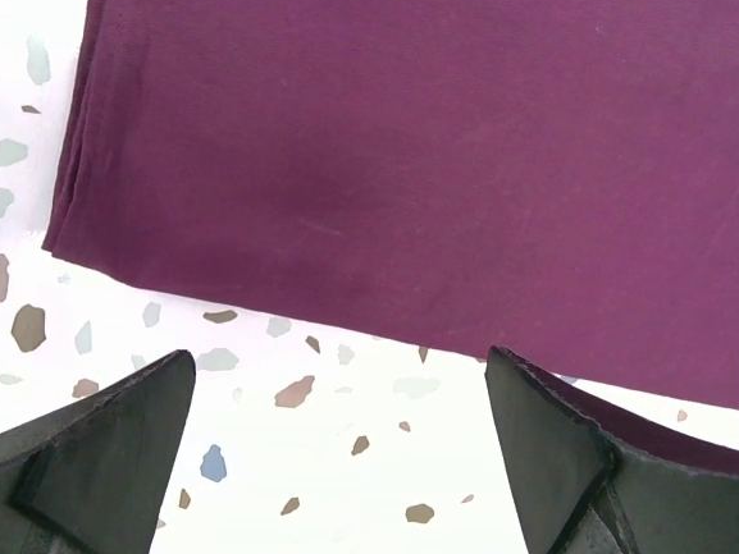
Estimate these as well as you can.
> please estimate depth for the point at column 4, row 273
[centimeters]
The point at column 4, row 273 lies at roughly 19.2 cm from the camera.
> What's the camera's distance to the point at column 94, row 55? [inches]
The camera sees the point at column 94, row 55 at a depth of 7.0 in.
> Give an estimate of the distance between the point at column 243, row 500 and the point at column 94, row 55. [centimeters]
The estimated distance from the point at column 94, row 55 to the point at column 243, row 500 is 21.2 cm.
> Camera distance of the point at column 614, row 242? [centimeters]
In camera coordinates, the point at column 614, row 242 has a depth of 26.4 cm.
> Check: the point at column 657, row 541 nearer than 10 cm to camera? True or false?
true
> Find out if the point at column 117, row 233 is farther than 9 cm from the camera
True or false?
true
